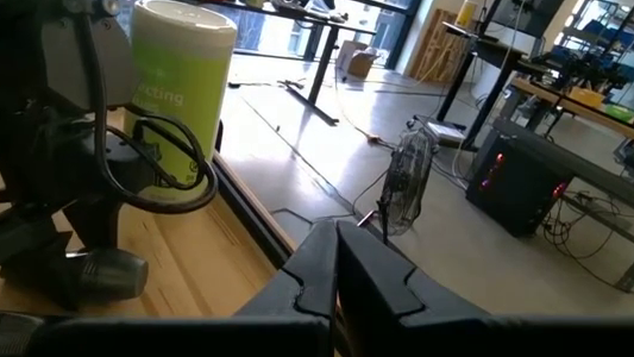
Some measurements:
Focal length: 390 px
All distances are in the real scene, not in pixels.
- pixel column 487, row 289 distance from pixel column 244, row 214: 72.0 inches
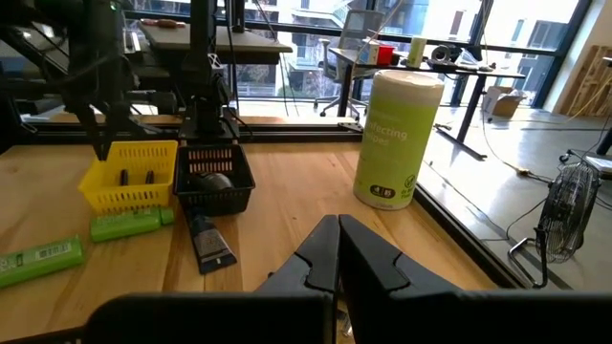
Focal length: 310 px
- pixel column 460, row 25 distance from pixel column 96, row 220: 165.0 inches
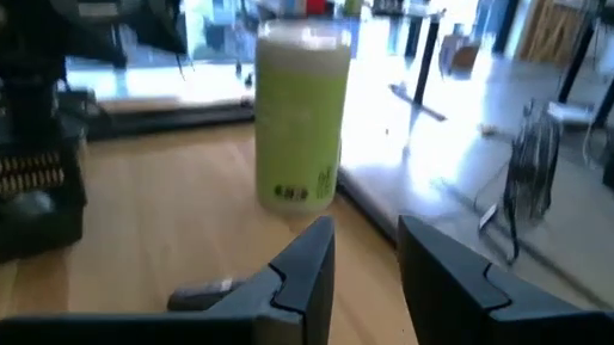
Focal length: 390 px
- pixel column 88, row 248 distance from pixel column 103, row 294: 2.8 inches
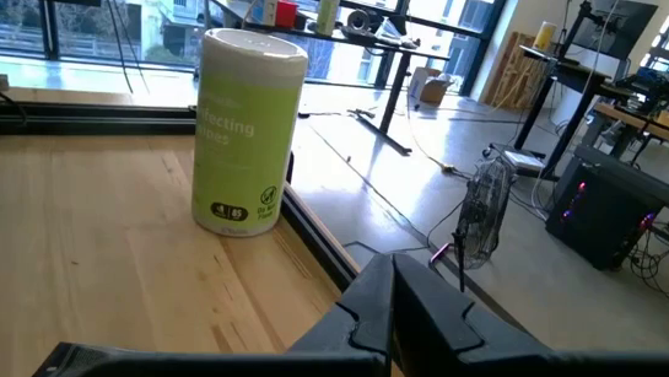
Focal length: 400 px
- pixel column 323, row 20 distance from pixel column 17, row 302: 88.6 inches
